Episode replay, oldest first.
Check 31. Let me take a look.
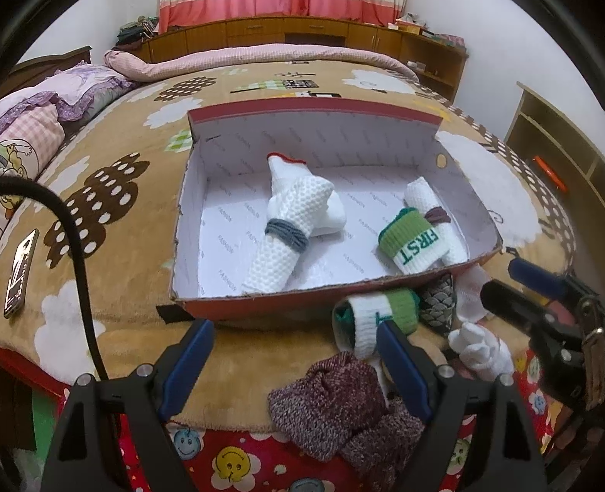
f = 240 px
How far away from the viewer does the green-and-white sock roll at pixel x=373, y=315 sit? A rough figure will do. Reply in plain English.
I'd estimate 139 mm.
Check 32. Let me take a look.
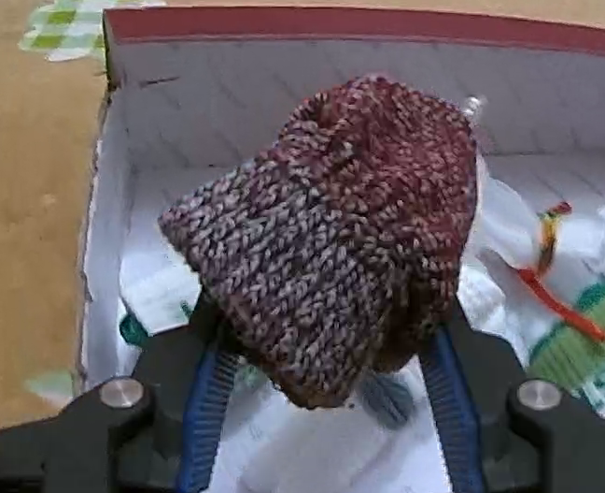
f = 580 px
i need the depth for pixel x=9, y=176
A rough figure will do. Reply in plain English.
258 mm from the camera.
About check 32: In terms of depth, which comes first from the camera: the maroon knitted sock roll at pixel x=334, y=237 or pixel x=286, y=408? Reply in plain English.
Pretty sure it's the maroon knitted sock roll at pixel x=334, y=237.
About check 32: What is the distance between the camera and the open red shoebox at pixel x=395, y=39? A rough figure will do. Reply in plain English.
About 213 mm.
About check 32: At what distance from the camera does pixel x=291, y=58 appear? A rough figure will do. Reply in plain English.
Estimated at 216 mm.
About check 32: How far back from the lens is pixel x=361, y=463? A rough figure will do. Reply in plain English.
Approximately 176 mm.
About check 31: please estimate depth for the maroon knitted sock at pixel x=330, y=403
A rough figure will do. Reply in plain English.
Approximately 111 mm.
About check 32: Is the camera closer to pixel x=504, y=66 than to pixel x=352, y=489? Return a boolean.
False
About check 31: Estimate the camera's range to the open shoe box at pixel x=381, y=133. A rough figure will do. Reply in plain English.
233 mm from the camera.
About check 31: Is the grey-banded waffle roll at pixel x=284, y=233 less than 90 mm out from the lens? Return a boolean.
False
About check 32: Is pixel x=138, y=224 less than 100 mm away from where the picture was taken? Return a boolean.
False
